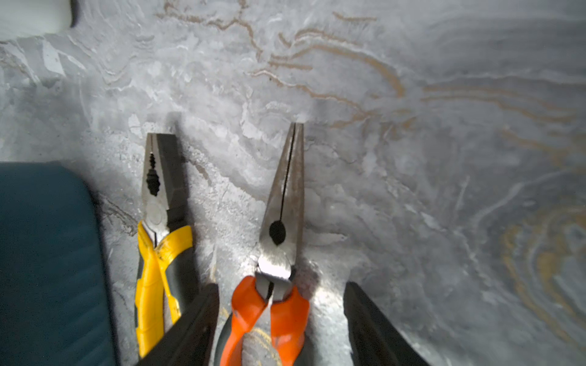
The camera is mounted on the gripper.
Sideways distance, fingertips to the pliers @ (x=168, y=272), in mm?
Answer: 67 mm to the left.
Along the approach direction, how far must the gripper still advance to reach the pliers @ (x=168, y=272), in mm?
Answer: Roughly 19 mm.
